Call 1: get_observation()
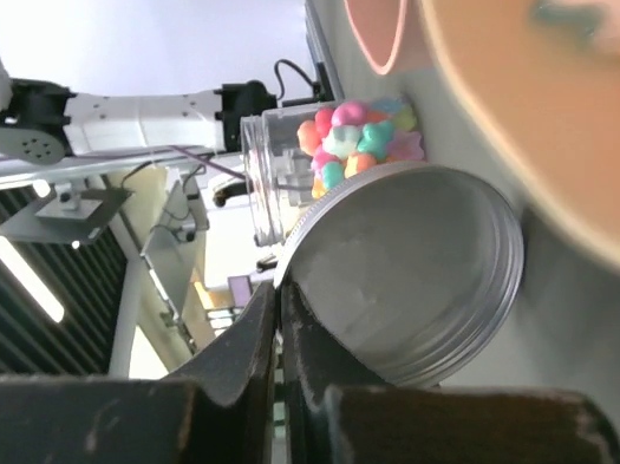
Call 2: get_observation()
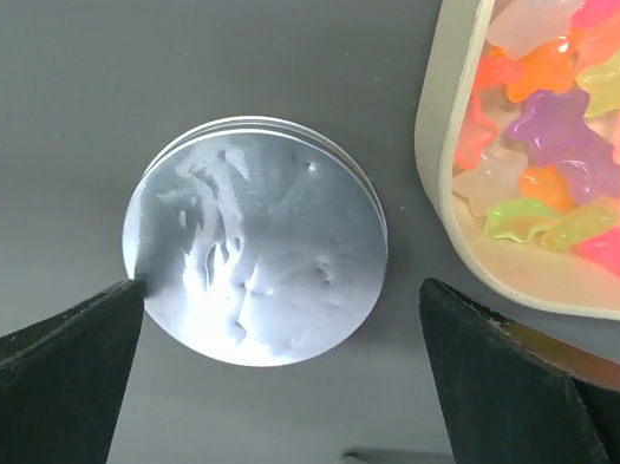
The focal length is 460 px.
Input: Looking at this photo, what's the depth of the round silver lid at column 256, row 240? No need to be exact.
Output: approximately 14 cm
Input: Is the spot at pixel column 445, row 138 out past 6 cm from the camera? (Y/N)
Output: Y
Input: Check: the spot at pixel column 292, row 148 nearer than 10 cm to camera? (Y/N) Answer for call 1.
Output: N
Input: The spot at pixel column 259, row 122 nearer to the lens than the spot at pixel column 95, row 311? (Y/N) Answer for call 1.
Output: Y
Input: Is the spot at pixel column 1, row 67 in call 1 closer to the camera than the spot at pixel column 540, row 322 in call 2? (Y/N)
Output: N
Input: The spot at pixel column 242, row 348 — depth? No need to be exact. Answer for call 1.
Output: approximately 9 cm
